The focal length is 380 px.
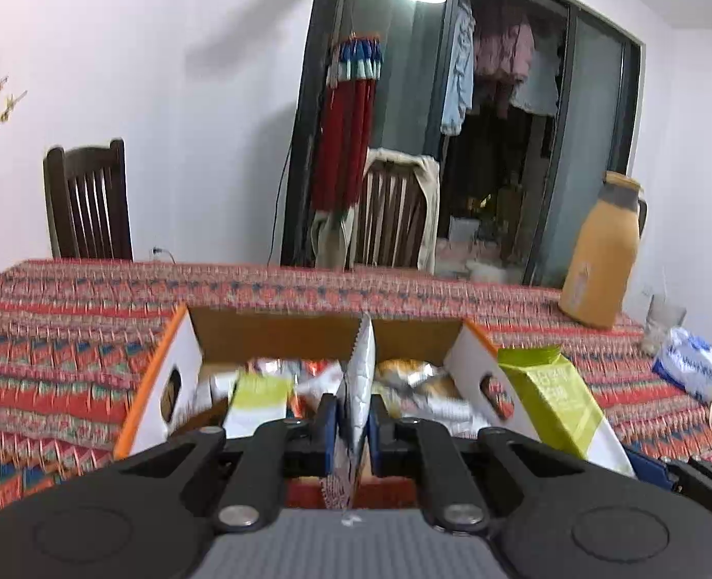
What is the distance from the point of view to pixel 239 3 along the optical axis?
1473mm

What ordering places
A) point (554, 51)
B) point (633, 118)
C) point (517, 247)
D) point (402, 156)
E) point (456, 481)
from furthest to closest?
1. point (517, 247)
2. point (554, 51)
3. point (633, 118)
4. point (402, 156)
5. point (456, 481)

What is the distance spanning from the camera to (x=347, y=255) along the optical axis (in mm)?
1701

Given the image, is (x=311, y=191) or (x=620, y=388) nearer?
(x=620, y=388)

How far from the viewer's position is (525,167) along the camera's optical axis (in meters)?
3.72

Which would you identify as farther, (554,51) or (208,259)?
(554,51)

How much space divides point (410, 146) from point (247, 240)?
104.3cm

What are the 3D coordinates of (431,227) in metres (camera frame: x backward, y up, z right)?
(-1.768, 0.289, 0.352)

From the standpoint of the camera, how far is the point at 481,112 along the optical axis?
3.31 metres

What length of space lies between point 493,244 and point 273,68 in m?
2.97

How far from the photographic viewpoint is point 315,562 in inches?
1.83

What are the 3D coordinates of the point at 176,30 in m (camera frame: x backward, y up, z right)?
(-1.277, 1.151, -0.780)

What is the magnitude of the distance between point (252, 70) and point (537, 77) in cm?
218.6

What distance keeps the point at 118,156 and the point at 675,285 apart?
3478mm

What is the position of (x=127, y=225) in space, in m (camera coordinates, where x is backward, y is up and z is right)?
(-1.064, 0.211, -0.728)

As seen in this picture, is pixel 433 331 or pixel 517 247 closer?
pixel 433 331

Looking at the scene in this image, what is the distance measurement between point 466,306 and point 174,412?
0.53 metres

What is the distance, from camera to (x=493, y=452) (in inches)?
3.20

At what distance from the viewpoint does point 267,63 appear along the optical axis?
5.404 feet

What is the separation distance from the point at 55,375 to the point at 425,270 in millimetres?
1671

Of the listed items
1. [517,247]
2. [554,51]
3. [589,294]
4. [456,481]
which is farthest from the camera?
[517,247]

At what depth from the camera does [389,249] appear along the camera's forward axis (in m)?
1.79

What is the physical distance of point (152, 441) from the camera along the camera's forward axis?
0.23 meters
